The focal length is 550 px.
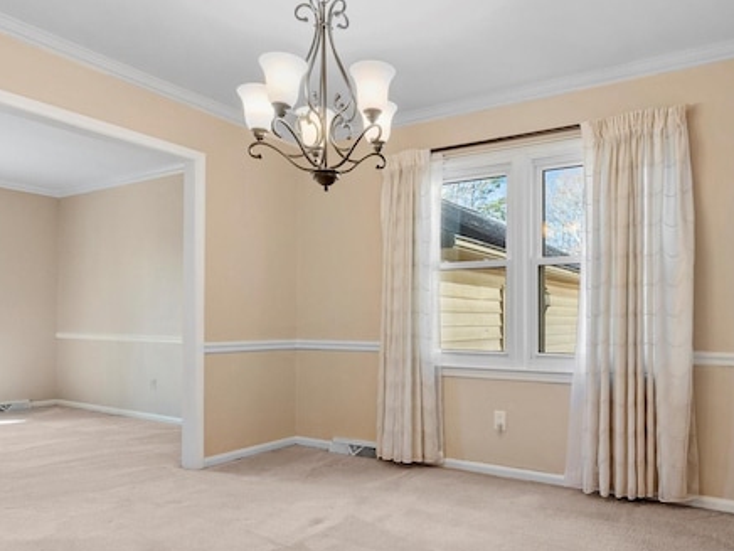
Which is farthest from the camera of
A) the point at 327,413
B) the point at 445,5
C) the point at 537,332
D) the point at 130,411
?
the point at 130,411

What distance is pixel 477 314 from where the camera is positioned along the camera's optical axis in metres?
3.90

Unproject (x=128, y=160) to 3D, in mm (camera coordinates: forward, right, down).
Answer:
(5905, -2349, -1122)

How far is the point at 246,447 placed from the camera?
4281 millimetres

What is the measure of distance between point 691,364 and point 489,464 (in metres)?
1.50

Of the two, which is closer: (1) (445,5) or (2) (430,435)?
(1) (445,5)

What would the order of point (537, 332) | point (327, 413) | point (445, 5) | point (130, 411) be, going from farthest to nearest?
1. point (130, 411)
2. point (327, 413)
3. point (537, 332)
4. point (445, 5)

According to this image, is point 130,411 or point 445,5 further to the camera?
point 130,411

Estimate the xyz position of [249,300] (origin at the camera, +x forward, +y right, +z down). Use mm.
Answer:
(4410, -895, 212)

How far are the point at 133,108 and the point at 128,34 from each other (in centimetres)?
59

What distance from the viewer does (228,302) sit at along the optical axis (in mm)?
4247

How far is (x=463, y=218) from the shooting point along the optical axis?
158 inches

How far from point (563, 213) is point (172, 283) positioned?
163 inches

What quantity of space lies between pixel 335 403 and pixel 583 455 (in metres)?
2.08

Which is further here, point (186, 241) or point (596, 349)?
point (186, 241)

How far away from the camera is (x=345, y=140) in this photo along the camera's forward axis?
15.2 feet

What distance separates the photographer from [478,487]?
3.32m

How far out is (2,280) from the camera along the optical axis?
6875mm

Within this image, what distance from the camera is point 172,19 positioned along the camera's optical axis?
10.1 feet

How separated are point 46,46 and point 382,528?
3197mm

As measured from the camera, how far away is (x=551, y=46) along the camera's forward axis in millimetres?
3111

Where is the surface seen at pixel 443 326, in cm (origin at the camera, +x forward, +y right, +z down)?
(402, 58, 38)

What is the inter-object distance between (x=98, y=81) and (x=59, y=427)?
3620 mm
